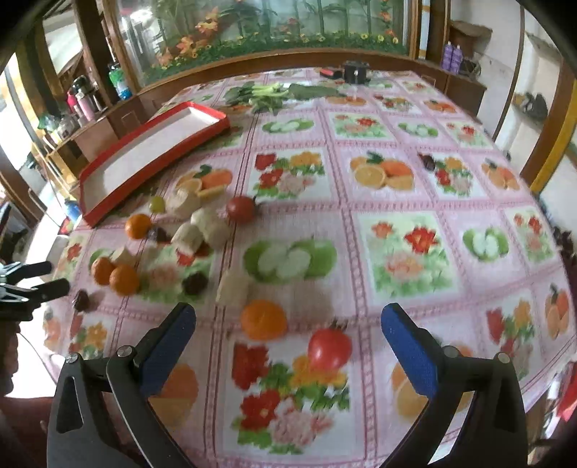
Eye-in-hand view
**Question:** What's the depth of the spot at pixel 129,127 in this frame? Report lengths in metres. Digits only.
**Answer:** 1.065

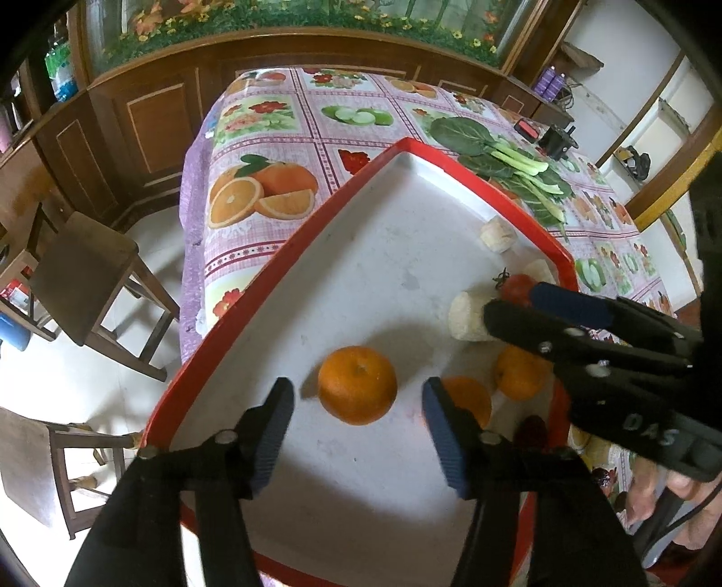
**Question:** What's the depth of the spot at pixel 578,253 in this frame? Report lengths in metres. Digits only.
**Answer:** 0.261

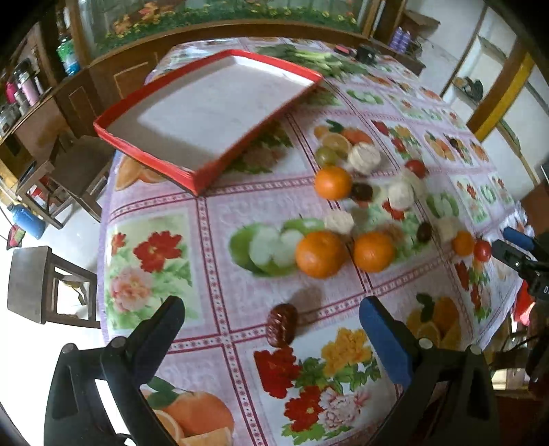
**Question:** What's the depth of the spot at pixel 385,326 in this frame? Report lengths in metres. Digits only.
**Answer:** 0.076

